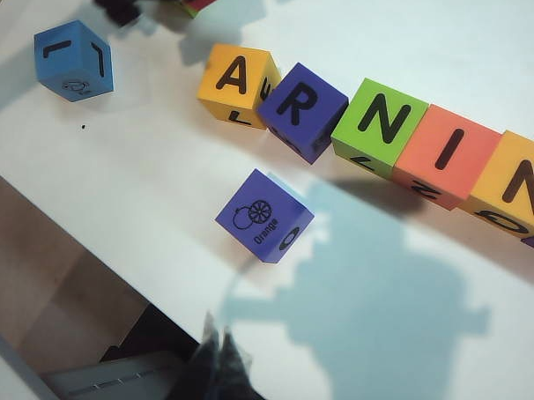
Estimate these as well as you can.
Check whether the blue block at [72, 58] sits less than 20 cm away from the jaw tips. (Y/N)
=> N
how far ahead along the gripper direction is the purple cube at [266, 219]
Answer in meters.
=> 0.186
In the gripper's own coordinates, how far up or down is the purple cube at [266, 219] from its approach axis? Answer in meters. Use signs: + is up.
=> -0.099
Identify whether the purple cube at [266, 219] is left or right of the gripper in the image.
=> right
